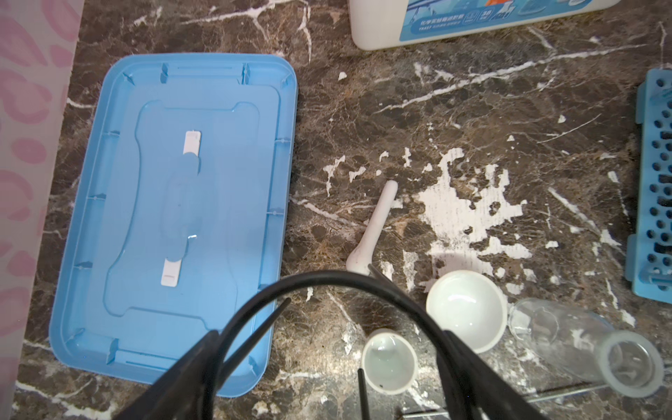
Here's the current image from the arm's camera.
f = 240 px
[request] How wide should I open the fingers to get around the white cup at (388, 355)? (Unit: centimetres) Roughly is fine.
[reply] 4 cm.
